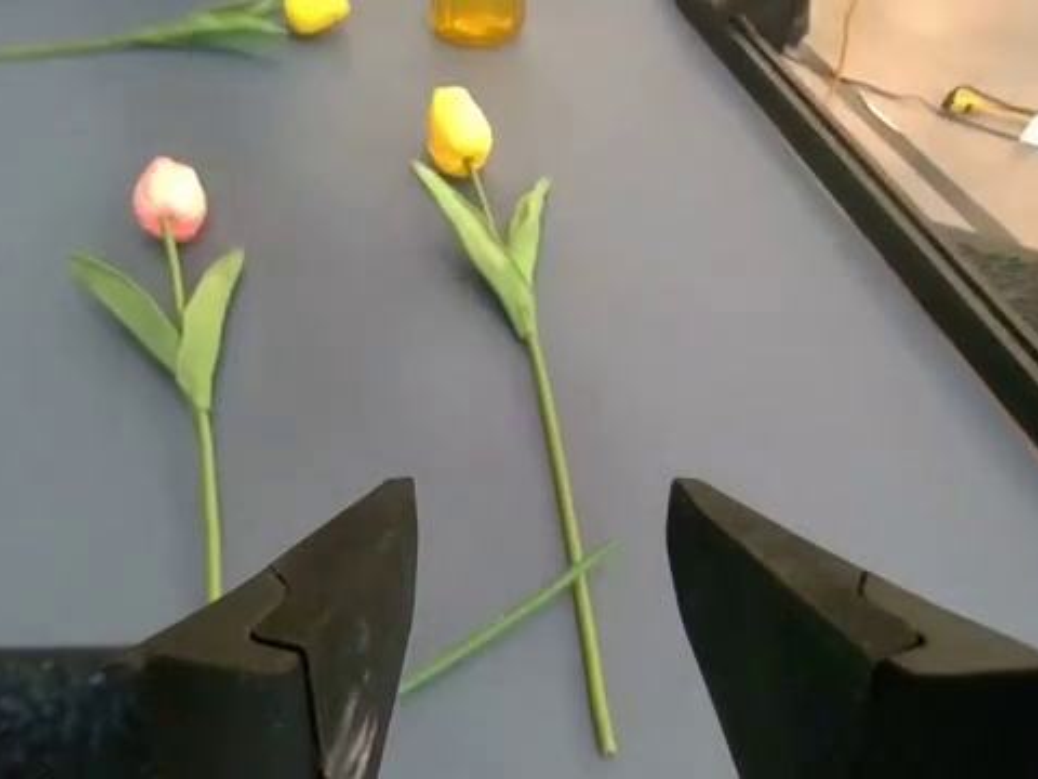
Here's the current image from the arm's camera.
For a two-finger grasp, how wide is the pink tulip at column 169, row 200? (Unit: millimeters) About 36 mm.
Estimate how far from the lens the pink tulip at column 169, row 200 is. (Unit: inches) Its depth is about 13.2 in.
